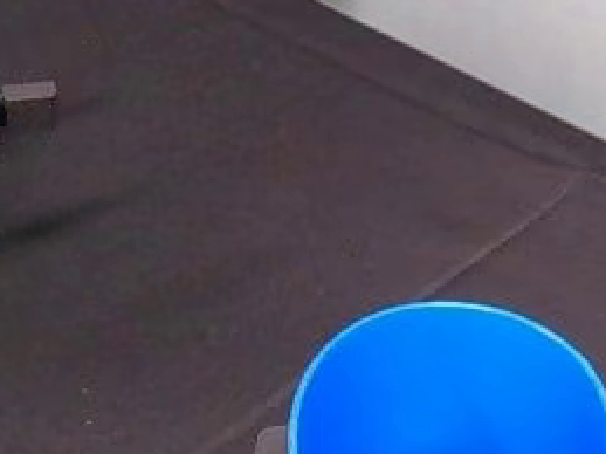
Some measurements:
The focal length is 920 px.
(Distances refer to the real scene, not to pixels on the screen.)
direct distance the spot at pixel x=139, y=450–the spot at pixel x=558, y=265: 19.8 centimetres.
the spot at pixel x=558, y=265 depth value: 40.6 centimetres.
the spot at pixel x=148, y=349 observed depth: 36.8 centimetres.
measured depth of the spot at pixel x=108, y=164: 47.0 centimetres.
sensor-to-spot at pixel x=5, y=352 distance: 36.8 centimetres.
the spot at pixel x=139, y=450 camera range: 32.9 centimetres.
